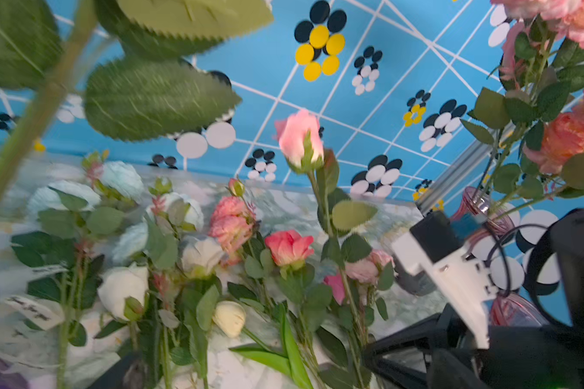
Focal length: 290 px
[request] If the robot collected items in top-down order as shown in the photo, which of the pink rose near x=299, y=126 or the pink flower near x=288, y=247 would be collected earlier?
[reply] the pink rose
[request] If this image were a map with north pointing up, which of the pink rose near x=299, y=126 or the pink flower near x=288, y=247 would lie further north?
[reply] the pink rose
